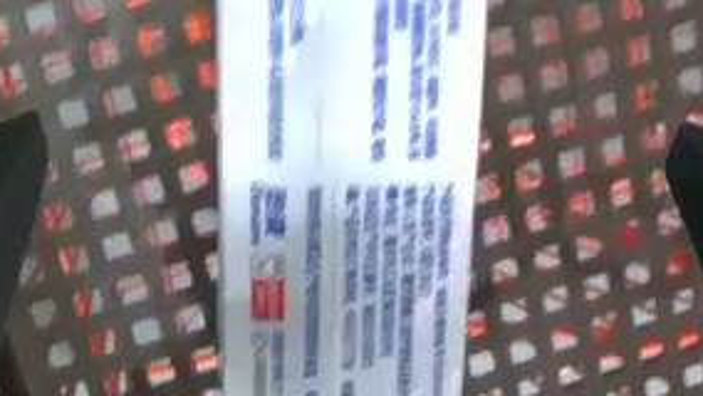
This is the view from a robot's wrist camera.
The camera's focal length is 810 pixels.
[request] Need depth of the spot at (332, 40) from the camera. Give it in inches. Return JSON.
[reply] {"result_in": 4.9}
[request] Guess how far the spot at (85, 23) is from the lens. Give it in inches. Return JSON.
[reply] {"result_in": 7.0}
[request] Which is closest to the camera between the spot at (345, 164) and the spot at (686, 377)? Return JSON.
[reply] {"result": "spot at (345, 164)"}
